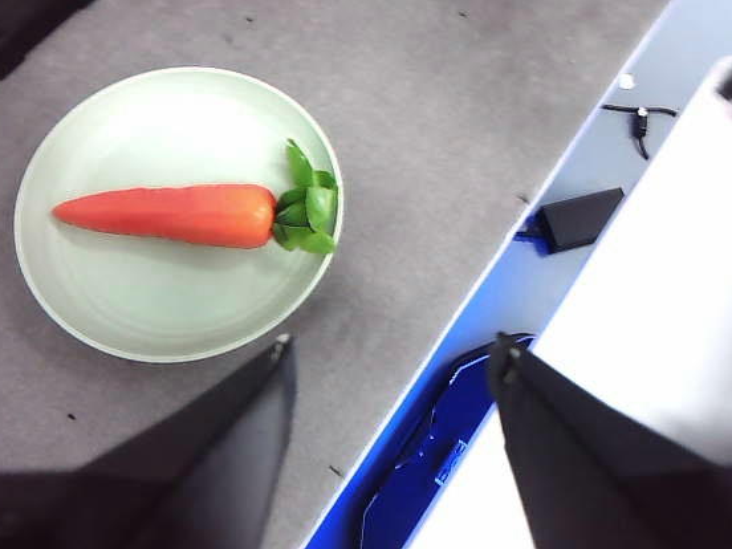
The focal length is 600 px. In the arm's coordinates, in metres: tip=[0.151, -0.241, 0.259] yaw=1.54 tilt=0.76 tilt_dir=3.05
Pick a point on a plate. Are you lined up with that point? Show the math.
Plate: pixel (161, 299)
Going straight down, the gripper lands at: (372, 440)
Error right in the image ≈ -0.134 m
Error up in the image ≈ 0.085 m
Image right, in the arm's axes = (cos(yaw), sin(yaw)) = (cos(1.54), sin(1.54)) = (0.031, 1.000)
Image up, in the arm's axes = (-sin(yaw), cos(yaw)) = (-1.000, 0.031)
Move = error right × image right + error up × image up = -0.134 × (0.031, 1.000) + 0.085 × (-1.000, 0.031) = (-0.089, -0.131) m
New position = tip + move = (0.151, -0.241) + (-0.089, -0.131) = (0.062, -0.372) m
Distance to move = √((-0.089)² + (-0.131)²) = 0.158 m
Lined up (within 0.02 m)? 0.158 ≥ 0.02, so no
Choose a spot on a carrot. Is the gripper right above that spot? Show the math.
Carrot: pixel (171, 215)
Going straight down, the gripper lands at: (372, 440)
Error right in the image ≈ -0.125 m
Error up in the image ≈ 0.129 m
Image right, in the arm's axes = (cos(yaw), sin(yaw)) = (cos(1.54), sin(1.54)) = (0.031, 1.000)
Image up, in the arm's axes = (-sin(yaw), cos(yaw)) = (-1.000, 0.031)
Move = error right × image right + error up × image up = -0.125 × (0.031, 1.000) + 0.129 × (-1.000, 0.031) = (-0.133, -0.121) m
New position = tip + move = (0.151, -0.241) + (-0.133, -0.121) = (0.018, -0.362) m
Distance to move = √((-0.133)² + (-0.121)²) = 0.180 m
Lined up (within 0.02 m)? 0.180 ≥ 0.02, so no
